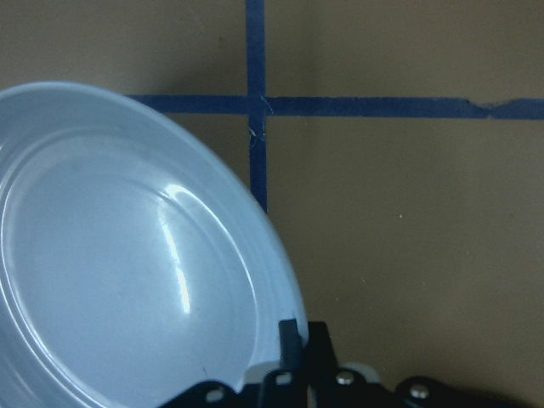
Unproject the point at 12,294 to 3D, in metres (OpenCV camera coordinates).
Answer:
(-0.138, 0.048, 0.208)

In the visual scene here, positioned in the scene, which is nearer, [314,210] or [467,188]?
[467,188]

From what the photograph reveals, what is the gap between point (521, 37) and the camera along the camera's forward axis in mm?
177

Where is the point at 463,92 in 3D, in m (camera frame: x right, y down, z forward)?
(0.091, -0.054, 0.189)

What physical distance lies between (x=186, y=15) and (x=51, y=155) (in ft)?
0.324

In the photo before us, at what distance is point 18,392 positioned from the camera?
21.1 cm

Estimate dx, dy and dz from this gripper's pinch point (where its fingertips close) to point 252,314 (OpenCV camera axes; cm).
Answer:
(-2.2, -0.7, 2.3)

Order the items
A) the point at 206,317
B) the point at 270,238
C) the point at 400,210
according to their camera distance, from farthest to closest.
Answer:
1. the point at 400,210
2. the point at 206,317
3. the point at 270,238

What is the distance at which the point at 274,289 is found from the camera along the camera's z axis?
0.176 m

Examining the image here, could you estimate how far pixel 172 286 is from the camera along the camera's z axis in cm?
19.2

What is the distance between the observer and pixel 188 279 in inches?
7.49

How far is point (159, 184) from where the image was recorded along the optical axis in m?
0.184

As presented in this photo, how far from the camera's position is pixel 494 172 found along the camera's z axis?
0.197 meters

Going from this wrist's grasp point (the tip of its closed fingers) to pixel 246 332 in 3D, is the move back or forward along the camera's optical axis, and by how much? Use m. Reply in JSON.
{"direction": "forward", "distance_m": 0.025}

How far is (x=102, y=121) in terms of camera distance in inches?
7.04

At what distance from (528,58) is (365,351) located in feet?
0.595

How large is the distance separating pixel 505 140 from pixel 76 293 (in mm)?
227

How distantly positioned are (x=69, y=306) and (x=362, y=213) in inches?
6.42

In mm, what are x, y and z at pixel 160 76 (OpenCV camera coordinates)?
(-64, -72, 222)

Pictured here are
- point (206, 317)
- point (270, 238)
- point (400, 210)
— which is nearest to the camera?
point (270, 238)

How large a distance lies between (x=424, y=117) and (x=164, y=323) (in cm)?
16.5

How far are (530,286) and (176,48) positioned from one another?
0.754 feet

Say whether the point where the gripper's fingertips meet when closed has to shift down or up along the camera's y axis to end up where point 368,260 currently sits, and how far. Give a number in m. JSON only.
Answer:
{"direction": "up", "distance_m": 0.025}

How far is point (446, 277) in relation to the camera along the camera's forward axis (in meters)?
0.219

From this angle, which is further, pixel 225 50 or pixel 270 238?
pixel 225 50

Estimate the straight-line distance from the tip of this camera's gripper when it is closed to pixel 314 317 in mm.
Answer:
87

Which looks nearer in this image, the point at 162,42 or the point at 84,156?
the point at 84,156
